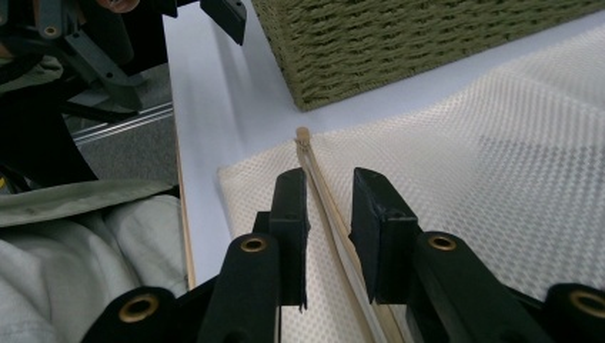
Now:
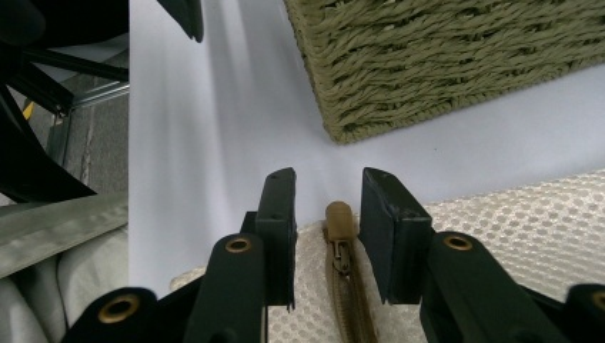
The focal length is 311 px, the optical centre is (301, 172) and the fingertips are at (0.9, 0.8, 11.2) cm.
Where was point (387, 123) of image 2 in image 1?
[326, 98]
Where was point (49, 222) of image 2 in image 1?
[99, 191]
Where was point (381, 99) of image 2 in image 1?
[322, 83]
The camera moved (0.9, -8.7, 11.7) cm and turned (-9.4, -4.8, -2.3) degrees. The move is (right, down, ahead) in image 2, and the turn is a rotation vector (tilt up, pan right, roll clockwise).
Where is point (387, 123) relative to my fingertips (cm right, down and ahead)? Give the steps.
Match in image 1: (326, 98)
Lens distortion: small
Corrected for the turn = (326, 98) rotated by (9.4, 4.8, 2.3) degrees = (359, 42)
Parallax in y = 42 - 123 = -81 px
Pixels from centre = 42 - 172 = -130 px
Depth = (focal length × move down - pixels from centre × move ahead) / parallax = (311 × (-8.7) - (-130) × 11.7) / (-81) = (-2705.7 - (-1521)) / (-81) = -1184.7 / (-81) = 14.6 cm
Right of the camera = (x - centre x) × depth / focal length = (387 - 301) × 14.6 / 311 = 4.0 cm
Down from the camera = (y - centre y) × depth / focal length = (123 - 172) × 14.6 / 311 = -2.3 cm
From the fingertips = (right, down, depth) - fingertips = (4.0, -2.3, 14.6) - (0.9, 0.8, 11.2) = (3.1, -3.1, 3.4) cm
Between the fingers? no
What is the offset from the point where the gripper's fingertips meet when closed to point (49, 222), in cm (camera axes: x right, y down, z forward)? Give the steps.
Match in image 1: (99, 191)
Lens distortion: small
Corrected for the turn = (99, 191) rotated by (9.4, 4.8, 2.3) degrees = (134, 133)
Parallax in y = 133 - 222 = -89 px
Pixels from centre = 133 - 172 = -39 px
Depth = (focal length × move down - pixels from centre × move ahead) / parallax = (311 × (-8.7) - (-39) × 11.7) / (-89) = (-2705.7 - (-456.3)) / (-89) = -2249.4 / (-89) = 25.3 cm
Right of the camera ≈ -20.8 cm
Down from the camera ≈ 4.1 cm
From the fingertips = (right, down, depth) - fingertips = (-20.8, 4.1, 25.3) - (0.9, 0.8, 11.2) = (-21.7, 3.3, 14.1) cm
Between the fingers? no
